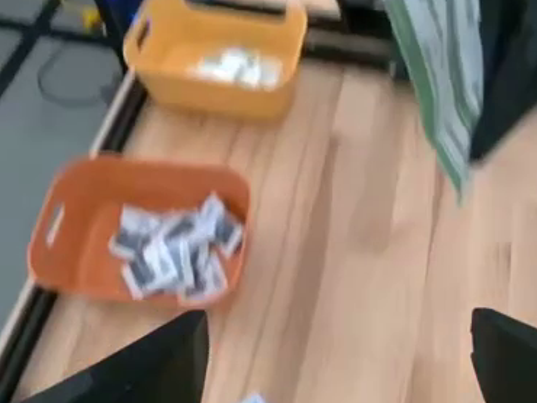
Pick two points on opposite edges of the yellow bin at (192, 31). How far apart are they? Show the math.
Actual span ≈ 21.4 cm
Edge pixels: (125, 41), (296, 65)
Span in the image = √((296 − 125)² + (65 − 41)²) = 173 px
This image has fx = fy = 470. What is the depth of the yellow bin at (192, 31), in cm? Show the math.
Depth = focal length × actual span / span in the image = 470 × 21.4 / 173 = 58.1 cm
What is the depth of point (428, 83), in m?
0.135
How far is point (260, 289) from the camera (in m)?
0.510
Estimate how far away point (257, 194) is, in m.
0.557
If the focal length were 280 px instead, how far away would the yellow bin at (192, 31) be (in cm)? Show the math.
Depth = focal length × actual span / span in the image = 280 × 21.4 / 173 = 34.6 cm
